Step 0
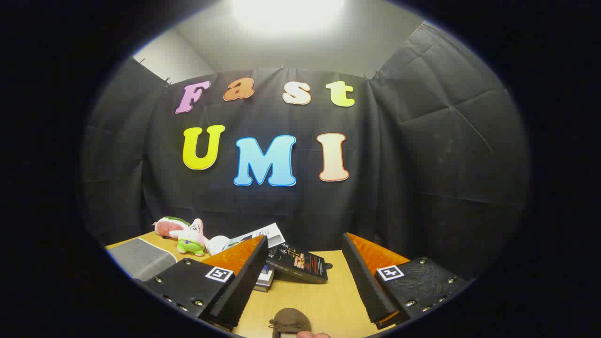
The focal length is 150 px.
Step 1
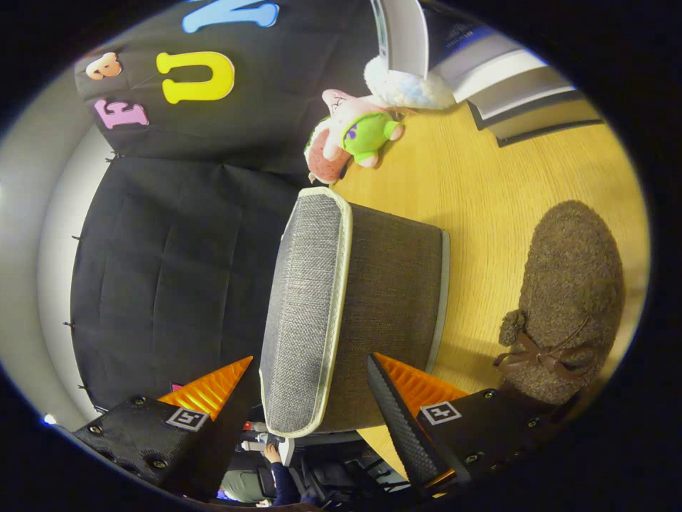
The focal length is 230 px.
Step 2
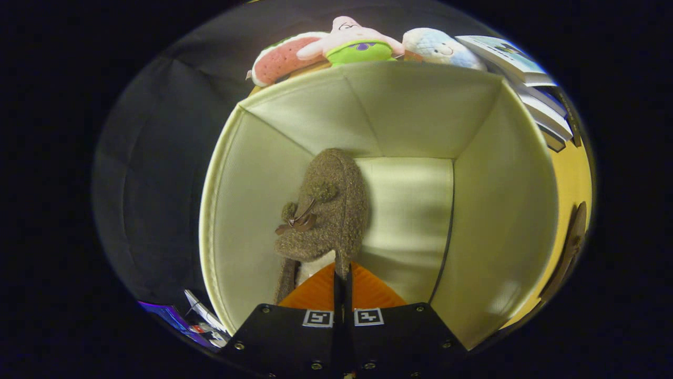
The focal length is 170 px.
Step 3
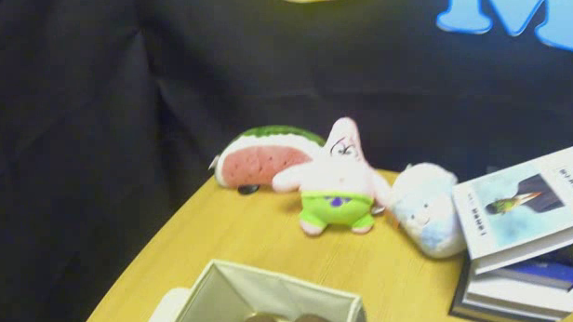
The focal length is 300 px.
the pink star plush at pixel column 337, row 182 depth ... 517 millimetres
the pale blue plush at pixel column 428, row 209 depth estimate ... 431 millimetres
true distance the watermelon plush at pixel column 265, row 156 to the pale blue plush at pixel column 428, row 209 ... 359 millimetres
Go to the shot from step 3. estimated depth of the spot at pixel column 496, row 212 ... 320 millimetres
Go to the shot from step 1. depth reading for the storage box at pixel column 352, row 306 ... 191 millimetres
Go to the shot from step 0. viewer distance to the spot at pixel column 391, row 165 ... 794 millimetres
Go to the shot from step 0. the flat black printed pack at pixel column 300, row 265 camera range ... 434 millimetres
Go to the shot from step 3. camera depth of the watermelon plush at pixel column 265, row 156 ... 654 millimetres
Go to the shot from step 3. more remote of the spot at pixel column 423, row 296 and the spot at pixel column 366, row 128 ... the spot at pixel column 366, row 128
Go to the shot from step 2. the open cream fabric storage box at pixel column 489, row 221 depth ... 90 millimetres
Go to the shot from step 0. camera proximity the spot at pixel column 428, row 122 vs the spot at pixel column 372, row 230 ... the spot at pixel column 428, row 122
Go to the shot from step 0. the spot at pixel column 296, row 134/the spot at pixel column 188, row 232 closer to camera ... the spot at pixel column 188, row 232
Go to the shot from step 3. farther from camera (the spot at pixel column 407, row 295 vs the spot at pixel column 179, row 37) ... the spot at pixel column 179, row 37
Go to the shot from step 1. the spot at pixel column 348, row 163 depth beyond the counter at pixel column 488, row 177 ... 446 millimetres
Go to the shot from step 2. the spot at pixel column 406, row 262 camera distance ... 192 millimetres
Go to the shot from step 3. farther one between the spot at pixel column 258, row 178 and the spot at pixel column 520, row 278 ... the spot at pixel column 258, row 178
